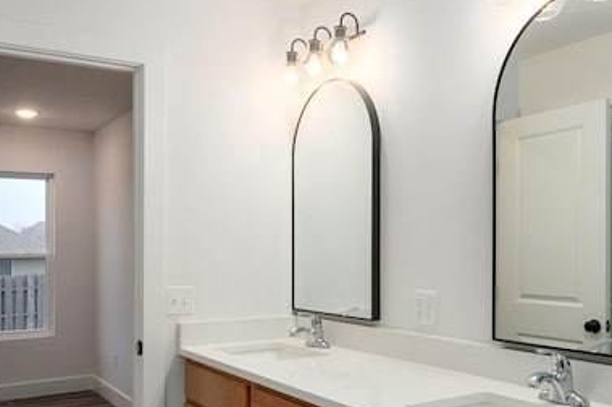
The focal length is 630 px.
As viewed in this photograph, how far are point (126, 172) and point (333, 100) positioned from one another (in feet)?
9.53

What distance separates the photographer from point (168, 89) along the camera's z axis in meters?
2.71

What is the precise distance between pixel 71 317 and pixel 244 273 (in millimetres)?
3655

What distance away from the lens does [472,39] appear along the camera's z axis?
210 cm

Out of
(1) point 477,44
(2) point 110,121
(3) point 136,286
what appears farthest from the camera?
(2) point 110,121

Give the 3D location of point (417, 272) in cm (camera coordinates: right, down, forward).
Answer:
(41, 25, 228)

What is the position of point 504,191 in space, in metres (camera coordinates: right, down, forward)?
(0.61, -0.04, 1.91)

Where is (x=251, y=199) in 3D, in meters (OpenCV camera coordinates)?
(-0.24, -0.02, 2.87)

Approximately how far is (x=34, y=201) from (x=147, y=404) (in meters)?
3.86

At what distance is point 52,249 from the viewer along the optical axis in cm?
590

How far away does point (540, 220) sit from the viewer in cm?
180

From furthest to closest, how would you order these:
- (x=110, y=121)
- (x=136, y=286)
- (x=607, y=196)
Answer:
(x=110, y=121) > (x=136, y=286) > (x=607, y=196)

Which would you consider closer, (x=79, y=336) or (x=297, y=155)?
(x=297, y=155)

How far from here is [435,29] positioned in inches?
88.6

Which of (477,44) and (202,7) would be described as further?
(202,7)

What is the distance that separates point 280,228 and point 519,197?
1.32 m

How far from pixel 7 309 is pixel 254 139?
156 inches

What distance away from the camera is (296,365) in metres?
2.23

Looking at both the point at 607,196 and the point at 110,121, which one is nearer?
the point at 607,196

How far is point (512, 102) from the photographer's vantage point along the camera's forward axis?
6.25 feet

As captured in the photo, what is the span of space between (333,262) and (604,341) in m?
1.29

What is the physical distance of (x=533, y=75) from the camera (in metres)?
1.84

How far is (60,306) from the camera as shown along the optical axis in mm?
5871
